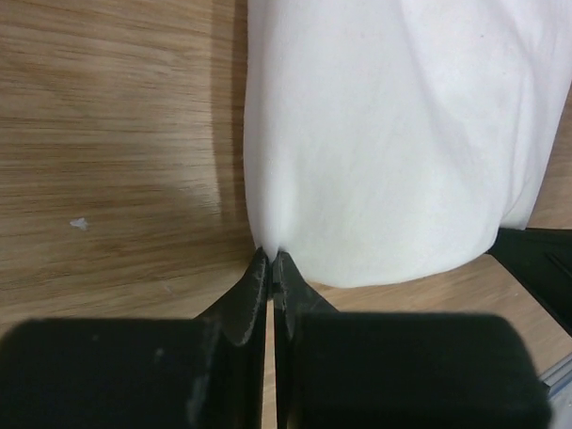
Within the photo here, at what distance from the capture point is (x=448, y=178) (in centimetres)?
17.0

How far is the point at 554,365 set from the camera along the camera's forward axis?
1.664 ft

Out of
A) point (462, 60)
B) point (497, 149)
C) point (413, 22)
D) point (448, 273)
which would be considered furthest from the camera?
point (448, 273)

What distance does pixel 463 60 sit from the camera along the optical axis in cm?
16.0

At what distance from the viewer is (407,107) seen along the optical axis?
0.147 meters

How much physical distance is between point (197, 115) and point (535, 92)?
19.3 centimetres

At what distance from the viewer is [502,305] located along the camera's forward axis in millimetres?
327

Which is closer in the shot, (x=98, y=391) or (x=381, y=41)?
(x=98, y=391)

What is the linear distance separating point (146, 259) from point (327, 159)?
0.073m

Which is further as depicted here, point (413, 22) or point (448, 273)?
point (448, 273)

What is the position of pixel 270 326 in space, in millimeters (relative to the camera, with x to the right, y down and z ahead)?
(-3, 24, 77)

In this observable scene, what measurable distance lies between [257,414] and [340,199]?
0.297 feet

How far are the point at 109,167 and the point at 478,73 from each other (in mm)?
160

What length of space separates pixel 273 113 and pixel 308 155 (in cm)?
2.0

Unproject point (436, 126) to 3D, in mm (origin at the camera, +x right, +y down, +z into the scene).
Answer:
(65, -38, 159)

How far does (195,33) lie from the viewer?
112 millimetres

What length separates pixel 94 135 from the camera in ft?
0.345

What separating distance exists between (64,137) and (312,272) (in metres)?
0.099

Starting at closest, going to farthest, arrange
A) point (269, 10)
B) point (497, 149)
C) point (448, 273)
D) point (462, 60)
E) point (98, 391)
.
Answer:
point (98, 391)
point (269, 10)
point (462, 60)
point (497, 149)
point (448, 273)

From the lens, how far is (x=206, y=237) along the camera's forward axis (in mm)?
137

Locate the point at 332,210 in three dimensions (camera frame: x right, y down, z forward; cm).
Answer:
(1.8, -0.2, 14.2)

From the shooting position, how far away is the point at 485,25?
16.0 centimetres

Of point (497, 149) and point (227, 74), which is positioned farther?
point (497, 149)
